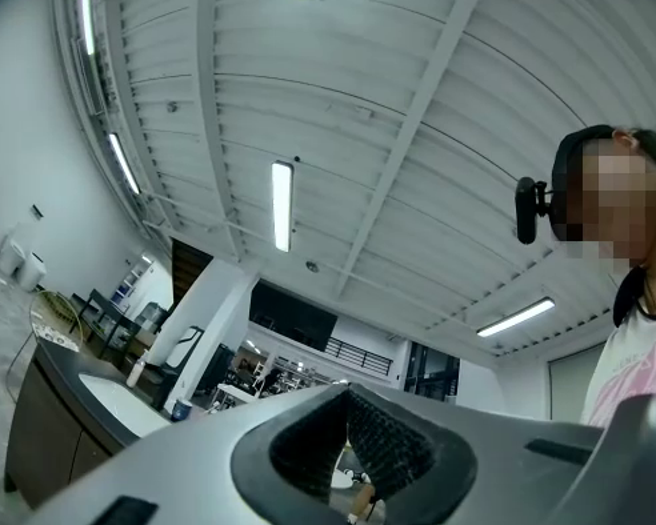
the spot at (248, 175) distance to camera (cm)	223
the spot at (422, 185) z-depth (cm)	158
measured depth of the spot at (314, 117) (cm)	151
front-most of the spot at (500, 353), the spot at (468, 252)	spot at (468, 252)
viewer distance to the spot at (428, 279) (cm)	236
